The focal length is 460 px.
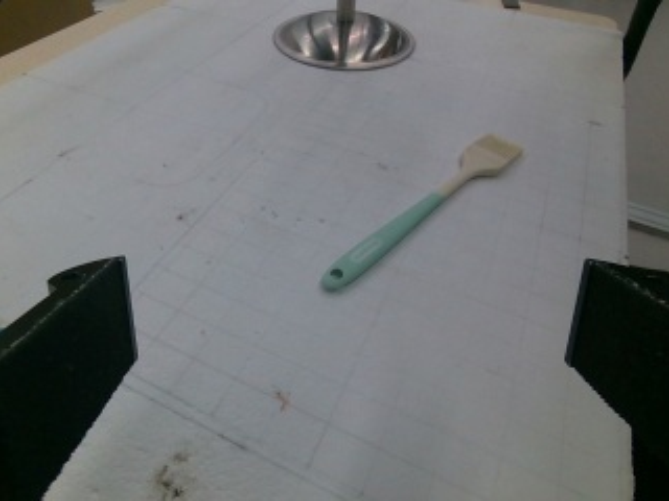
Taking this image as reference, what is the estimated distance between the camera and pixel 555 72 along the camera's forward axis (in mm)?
458

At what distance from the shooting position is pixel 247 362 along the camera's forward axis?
21.6 centimetres

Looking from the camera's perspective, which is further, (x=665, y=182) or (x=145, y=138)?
(x=665, y=182)

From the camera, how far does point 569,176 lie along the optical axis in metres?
0.34

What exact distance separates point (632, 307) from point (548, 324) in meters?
0.18

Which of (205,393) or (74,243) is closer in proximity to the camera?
(205,393)

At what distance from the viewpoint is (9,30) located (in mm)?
1266

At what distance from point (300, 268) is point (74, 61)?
338 millimetres

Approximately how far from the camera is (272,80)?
16.26 inches

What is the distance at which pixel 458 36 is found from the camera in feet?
1.66

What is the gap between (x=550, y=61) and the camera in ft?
1.55

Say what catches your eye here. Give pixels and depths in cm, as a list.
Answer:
- mat (279, 264): 26.1 cm

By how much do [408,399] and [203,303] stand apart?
0.11 metres

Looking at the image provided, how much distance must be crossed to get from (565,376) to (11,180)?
1.168 ft

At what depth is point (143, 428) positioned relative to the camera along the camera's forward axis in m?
0.19

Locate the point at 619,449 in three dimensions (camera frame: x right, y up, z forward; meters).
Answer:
(0.122, -0.086, 0.202)

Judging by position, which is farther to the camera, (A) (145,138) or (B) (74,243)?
(A) (145,138)

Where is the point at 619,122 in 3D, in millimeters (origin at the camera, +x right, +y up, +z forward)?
(240, 109, 396)
